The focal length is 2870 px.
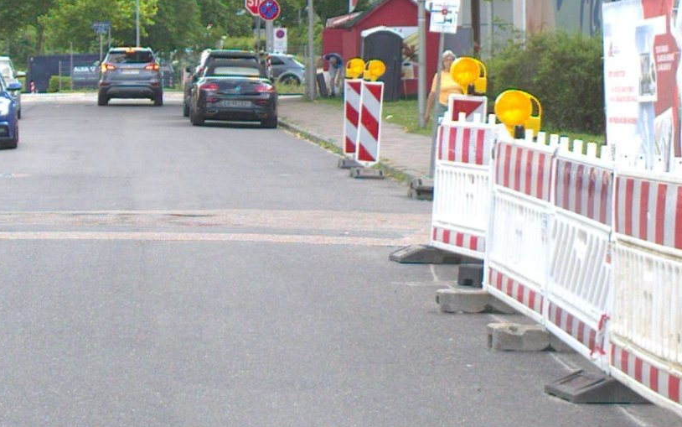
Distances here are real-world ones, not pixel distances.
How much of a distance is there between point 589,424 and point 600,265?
7.06 ft

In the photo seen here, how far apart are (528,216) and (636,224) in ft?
11.8

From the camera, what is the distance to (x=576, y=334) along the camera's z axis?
1518cm

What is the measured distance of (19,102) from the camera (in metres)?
46.0

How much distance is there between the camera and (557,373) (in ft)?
48.0

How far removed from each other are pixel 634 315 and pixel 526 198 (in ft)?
13.7

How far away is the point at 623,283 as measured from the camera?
13.7 meters

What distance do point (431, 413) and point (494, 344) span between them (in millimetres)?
3206

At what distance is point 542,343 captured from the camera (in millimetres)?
15242

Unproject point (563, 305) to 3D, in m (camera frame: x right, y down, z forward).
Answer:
(1.19, 0.49, 15.55)

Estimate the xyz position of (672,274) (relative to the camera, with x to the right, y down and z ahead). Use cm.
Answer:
(140, 26, 1228)

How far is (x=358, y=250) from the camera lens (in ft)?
76.0

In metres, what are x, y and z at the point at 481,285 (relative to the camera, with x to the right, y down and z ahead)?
(0.96, 0.49, 19.66)

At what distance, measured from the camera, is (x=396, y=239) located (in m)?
25.0

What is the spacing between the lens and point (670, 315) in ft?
39.8

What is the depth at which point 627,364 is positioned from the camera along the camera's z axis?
13261mm
